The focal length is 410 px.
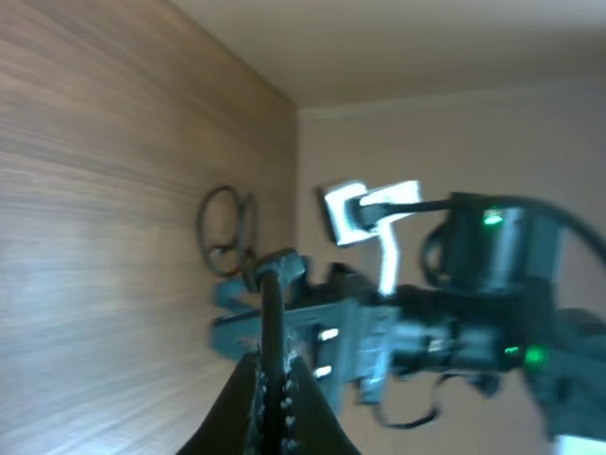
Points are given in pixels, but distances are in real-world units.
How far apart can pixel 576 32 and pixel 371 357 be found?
2.080 feet

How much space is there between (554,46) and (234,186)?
0.551m

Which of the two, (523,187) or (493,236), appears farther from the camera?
(523,187)

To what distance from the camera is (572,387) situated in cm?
24.4

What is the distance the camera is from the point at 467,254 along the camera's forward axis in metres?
0.275

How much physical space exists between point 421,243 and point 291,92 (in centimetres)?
40.4

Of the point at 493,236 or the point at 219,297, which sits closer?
the point at 493,236

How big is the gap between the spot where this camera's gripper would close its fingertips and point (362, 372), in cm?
15.1

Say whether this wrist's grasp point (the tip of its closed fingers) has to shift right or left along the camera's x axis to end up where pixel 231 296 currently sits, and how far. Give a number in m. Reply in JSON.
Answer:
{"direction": "left", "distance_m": 0.046}

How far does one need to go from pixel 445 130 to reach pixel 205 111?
492 mm

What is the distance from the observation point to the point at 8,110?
1.057ft

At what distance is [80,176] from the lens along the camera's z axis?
39.0 cm

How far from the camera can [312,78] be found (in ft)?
2.557

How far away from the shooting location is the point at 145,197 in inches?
18.77

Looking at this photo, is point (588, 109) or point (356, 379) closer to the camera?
point (356, 379)

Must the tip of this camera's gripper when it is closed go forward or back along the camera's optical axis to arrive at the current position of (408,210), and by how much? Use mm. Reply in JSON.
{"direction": "forward", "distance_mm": 163}

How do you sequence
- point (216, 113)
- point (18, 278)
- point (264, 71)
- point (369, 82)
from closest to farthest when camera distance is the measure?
1. point (18, 278)
2. point (216, 113)
3. point (264, 71)
4. point (369, 82)

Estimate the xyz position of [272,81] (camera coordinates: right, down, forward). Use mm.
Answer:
(-61, -282, 791)

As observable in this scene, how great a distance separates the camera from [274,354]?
90 millimetres

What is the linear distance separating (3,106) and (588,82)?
882 millimetres

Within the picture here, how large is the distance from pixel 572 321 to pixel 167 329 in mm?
431

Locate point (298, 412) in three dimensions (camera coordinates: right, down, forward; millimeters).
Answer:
(-1, 29, 65)

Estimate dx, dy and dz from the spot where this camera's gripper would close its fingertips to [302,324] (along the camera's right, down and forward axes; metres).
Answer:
(0.007, 0.017, 0.124)

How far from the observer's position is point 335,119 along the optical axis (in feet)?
2.996

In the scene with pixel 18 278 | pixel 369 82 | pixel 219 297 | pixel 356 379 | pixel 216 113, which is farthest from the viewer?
pixel 369 82

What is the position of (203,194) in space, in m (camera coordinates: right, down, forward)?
(-0.145, -0.049, 0.590)

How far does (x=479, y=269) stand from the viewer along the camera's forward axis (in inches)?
10.72
